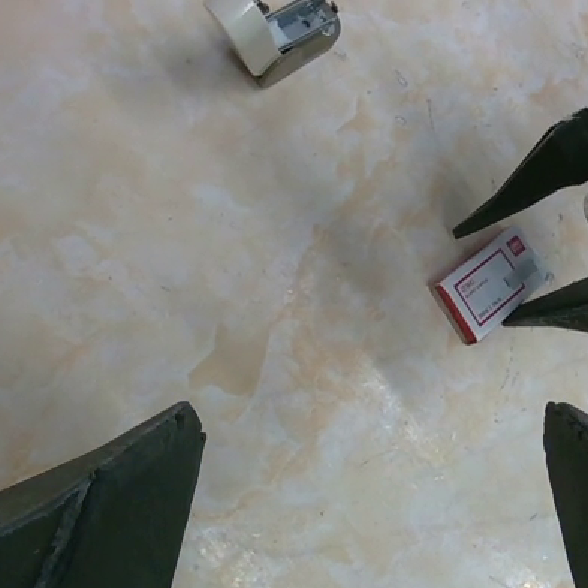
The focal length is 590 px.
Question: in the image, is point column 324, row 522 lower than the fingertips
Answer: Yes

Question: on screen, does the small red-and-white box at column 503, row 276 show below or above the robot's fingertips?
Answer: Above

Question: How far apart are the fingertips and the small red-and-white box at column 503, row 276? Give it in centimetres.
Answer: About 20.1 centimetres

